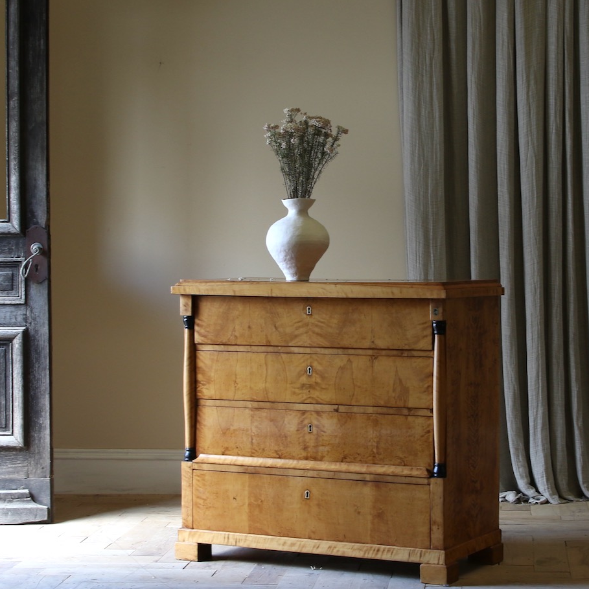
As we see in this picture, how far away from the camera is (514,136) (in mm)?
3830

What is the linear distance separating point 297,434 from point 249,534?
349 mm

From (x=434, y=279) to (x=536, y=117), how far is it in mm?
732

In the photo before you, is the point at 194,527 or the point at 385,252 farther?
the point at 385,252

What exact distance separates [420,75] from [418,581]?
6.52ft

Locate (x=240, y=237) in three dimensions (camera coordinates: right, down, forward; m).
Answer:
(-0.22, -0.23, 4.09)

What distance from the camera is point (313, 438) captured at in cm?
297

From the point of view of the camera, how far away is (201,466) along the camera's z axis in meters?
3.10

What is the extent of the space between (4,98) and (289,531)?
1909 mm

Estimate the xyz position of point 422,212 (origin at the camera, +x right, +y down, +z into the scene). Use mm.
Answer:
(499, -322, 3873)

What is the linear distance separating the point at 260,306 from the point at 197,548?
78cm

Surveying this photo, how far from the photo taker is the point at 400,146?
13.1 ft

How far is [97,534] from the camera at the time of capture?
3.44m

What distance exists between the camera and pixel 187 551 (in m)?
3.10

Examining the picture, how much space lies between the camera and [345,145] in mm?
4031

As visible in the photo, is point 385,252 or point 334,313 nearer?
point 334,313

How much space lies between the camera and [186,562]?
308 cm

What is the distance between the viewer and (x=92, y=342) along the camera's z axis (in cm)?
418

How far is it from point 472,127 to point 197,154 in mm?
1124

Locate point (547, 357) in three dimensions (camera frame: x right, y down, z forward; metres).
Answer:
(0.99, 0.24, 3.82)
